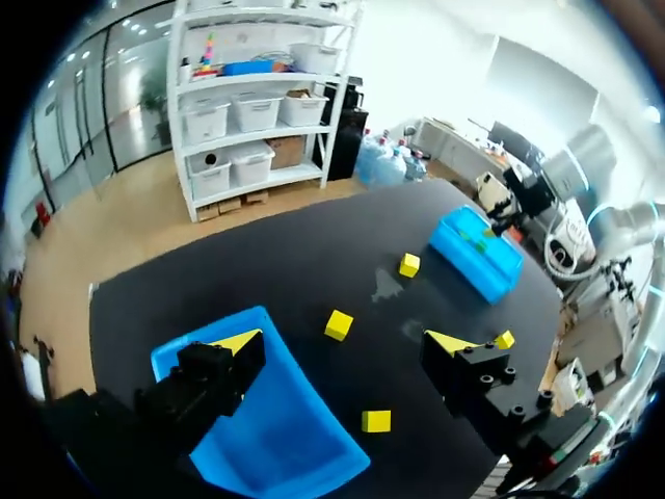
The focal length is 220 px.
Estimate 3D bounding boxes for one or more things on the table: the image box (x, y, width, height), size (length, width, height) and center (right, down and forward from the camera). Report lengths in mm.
yellow cube: [362, 411, 29, 21], [33, 27, 25], [51, 223, 216] mm
yellow cube: [325, 310, 28, 31], [33, 32, 28], [8, 113, 304] mm
yellow cube: [399, 253, 21, 25], [35, 33, 30], [145, 33, 405] mm

